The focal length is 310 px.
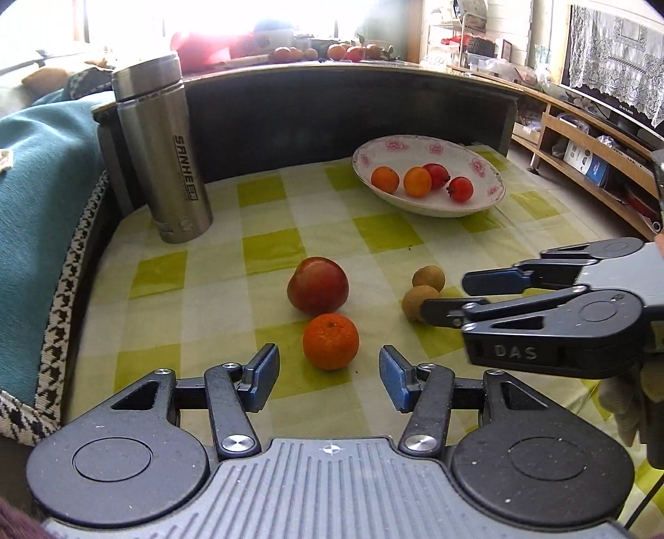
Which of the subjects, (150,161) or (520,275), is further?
(150,161)

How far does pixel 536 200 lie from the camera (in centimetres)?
34.6

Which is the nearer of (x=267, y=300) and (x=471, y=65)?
(x=267, y=300)

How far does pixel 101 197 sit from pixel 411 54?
2.960 meters

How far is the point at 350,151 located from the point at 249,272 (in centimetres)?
24.8

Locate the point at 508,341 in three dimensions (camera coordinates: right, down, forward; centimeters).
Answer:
(7.6, 2.7, 11.6)

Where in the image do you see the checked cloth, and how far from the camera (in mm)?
(270, 249), 284 mm

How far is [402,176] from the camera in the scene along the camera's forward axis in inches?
14.30

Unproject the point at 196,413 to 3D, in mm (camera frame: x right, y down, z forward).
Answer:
(-85, 84, 170)

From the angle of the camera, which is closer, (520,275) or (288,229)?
(520,275)

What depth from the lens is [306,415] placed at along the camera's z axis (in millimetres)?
176

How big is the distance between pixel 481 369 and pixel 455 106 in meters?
0.394

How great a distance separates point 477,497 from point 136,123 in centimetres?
30.2

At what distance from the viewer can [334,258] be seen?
27.6 cm

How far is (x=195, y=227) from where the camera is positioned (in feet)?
0.966

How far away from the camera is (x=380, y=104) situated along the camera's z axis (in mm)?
366

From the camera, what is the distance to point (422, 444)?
6.1cm

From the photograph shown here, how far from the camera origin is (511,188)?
1.194ft
